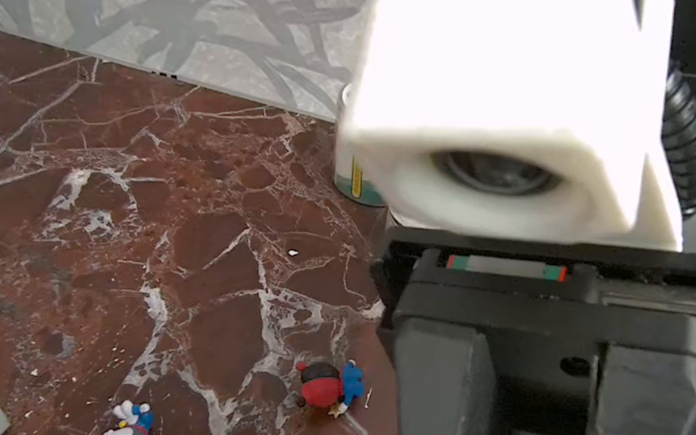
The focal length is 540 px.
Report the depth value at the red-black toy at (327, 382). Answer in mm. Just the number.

386

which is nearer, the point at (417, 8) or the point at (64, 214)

point at (417, 8)

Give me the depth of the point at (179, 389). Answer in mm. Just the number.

404

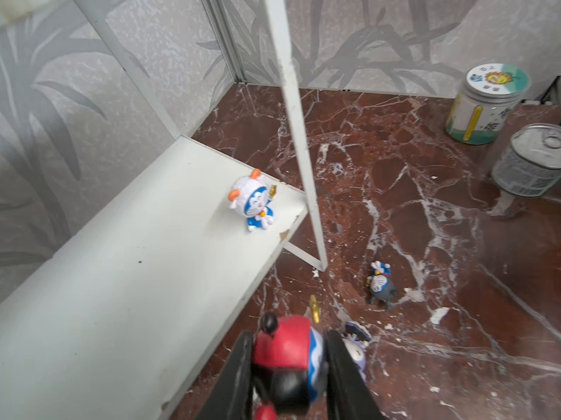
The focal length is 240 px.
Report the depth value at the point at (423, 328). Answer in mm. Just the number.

275

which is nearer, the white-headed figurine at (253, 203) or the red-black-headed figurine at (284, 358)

red-black-headed figurine

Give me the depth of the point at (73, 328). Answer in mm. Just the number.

201

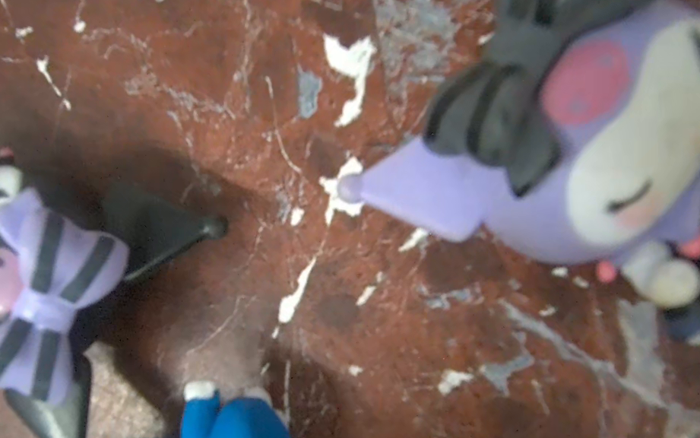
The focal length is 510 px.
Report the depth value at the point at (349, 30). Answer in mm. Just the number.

109

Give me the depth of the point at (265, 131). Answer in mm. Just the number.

109

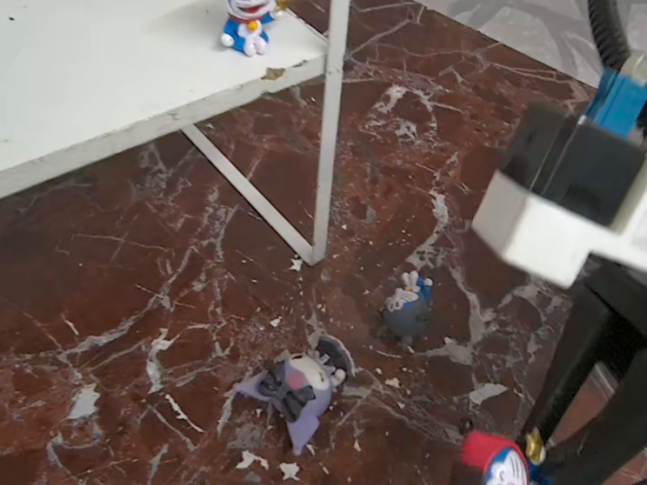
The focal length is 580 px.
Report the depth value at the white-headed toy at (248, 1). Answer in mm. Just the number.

284

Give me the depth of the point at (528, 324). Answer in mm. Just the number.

411

